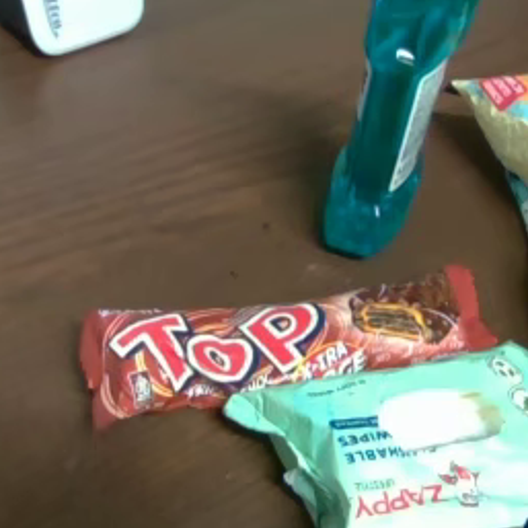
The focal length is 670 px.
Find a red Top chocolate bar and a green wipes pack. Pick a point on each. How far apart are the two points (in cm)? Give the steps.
Red Top chocolate bar: pixel (165, 358), depth ≈ 25.6 cm
Green wipes pack: pixel (426, 448), depth ≈ 21.7 cm
Offset in the image plane ≈ 9.1 cm
Depth offset = 25.6 − 21.7 = 3.9 cm
Total distance = √(offset in the image plane² + depth offset²) = √(9.1² + 3.9²) = 9.9 cm
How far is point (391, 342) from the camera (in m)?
0.266
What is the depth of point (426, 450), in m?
0.216
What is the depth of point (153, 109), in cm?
40.6
